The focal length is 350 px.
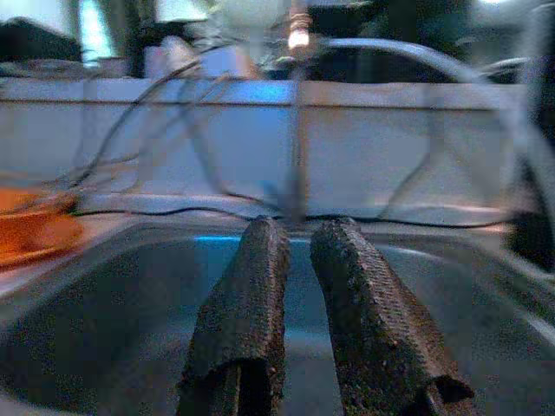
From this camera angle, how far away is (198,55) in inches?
23.40

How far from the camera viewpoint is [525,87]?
41.4cm

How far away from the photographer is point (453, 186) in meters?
0.572

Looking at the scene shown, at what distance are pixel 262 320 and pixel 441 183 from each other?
0.581m

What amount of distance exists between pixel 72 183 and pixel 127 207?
10.5cm

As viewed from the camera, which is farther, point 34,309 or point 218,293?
point 34,309

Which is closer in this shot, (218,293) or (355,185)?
(218,293)

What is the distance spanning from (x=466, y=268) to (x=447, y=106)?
0.253m

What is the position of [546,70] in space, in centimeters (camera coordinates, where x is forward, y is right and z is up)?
(38.0, 29.7, 14.7)

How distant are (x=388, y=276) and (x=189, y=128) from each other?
1.830 ft

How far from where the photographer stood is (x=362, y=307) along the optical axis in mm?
67

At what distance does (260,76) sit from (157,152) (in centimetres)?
21.7

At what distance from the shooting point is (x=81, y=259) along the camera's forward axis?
42.6 cm

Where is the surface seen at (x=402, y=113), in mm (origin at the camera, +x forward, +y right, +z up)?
(551, 201, 146)

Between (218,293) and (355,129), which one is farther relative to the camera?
(355,129)

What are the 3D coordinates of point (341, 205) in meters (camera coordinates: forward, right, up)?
(0.593, 0.111, -0.001)

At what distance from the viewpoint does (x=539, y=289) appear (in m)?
0.361

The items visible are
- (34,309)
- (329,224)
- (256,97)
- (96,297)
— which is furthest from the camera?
(256,97)

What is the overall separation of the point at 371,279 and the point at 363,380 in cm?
1.8

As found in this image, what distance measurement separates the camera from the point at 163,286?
1.670ft

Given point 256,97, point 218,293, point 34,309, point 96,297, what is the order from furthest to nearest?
1. point 256,97
2. point 96,297
3. point 34,309
4. point 218,293

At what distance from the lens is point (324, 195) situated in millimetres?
594

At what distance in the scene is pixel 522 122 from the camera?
424mm
